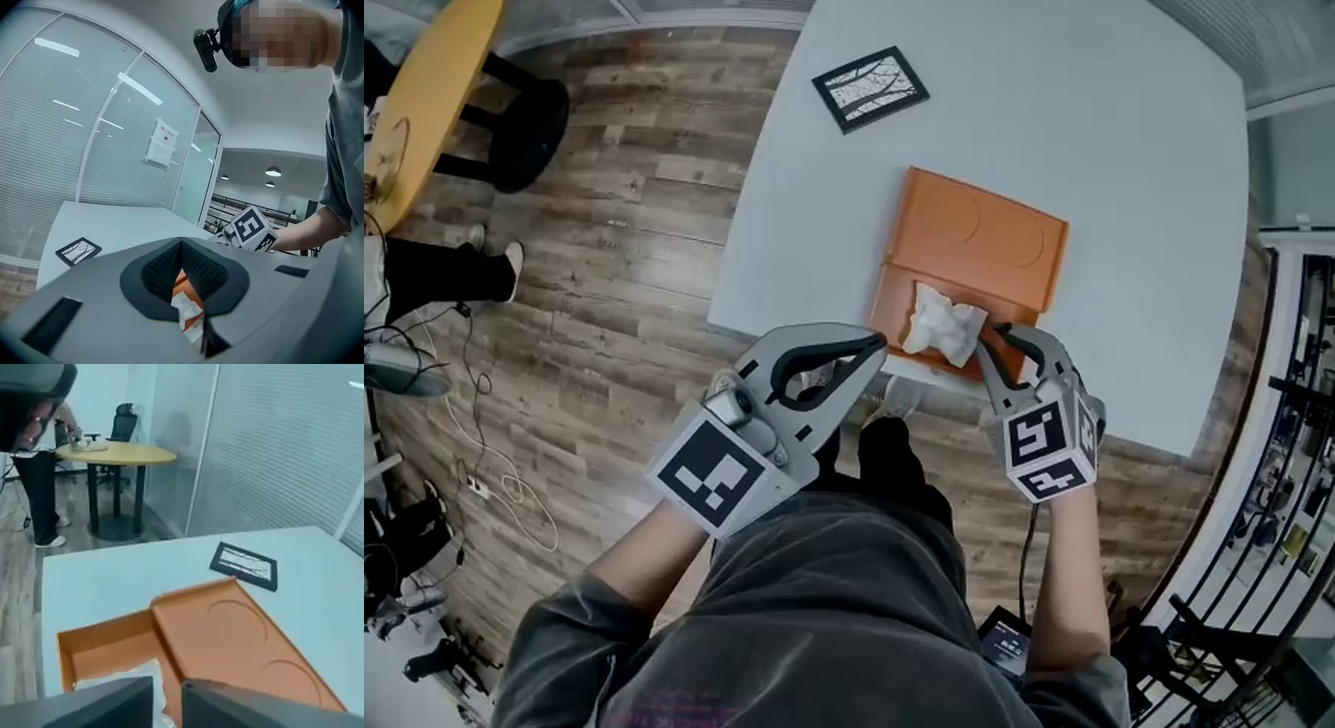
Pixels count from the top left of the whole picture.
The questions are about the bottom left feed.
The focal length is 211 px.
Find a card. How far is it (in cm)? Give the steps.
Location: (245, 563)
Endpoints: (215, 555), (278, 577)
Size in pixels = √((278 − 215)² + (577 − 555)²) = 67 px
Physical size ≈ 15.5 cm
Depth = focal length × physical size ÷ size in pixels = 211 × 15.5 ÷ 67 = 48.8 cm
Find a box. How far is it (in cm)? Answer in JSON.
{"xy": [97, 637], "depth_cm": 26.7}
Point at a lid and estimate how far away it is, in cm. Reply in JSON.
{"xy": [241, 637], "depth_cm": 24.5}
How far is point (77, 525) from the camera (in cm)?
203.8
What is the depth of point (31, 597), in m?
1.310
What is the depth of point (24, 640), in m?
1.071
